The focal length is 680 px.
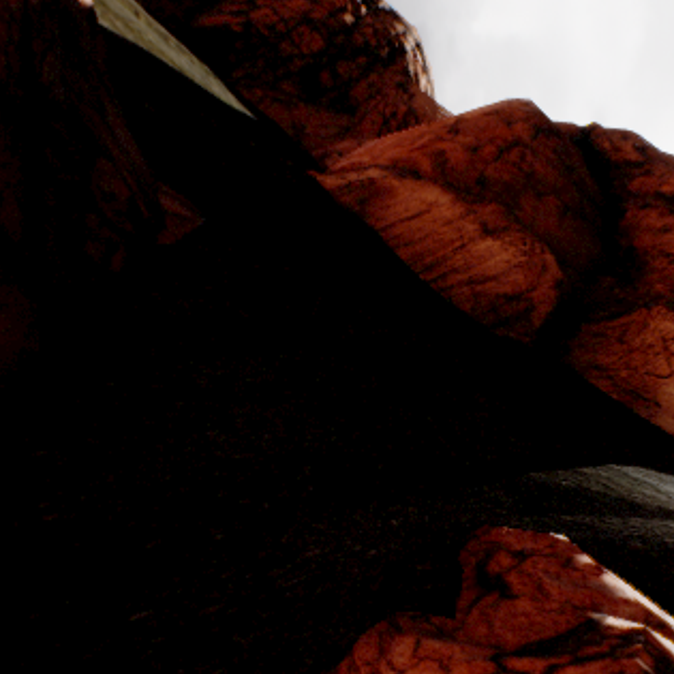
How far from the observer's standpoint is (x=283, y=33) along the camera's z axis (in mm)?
32583

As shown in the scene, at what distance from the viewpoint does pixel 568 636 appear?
4.65 m

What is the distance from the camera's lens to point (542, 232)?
17.5 m

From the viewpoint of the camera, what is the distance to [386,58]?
3603cm

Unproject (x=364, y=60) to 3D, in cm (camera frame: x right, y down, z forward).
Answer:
(160, -1296, 3526)

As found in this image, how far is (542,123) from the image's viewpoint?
58.1ft

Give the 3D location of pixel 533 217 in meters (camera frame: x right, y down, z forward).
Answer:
(5.03, -2.89, 17.45)

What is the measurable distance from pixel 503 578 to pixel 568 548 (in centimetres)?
63

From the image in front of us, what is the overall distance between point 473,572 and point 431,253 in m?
11.3

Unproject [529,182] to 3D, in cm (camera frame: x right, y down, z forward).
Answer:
(490, -371, 1745)

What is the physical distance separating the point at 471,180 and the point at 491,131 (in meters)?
1.36

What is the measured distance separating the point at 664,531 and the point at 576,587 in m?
2.49

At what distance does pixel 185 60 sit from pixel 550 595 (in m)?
22.0

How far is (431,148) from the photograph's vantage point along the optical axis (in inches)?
730

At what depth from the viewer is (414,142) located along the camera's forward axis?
19180mm

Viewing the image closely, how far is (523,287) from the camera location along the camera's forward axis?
51.9 feet

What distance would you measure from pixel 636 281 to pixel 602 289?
0.90 metres

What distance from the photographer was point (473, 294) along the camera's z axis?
52.5ft
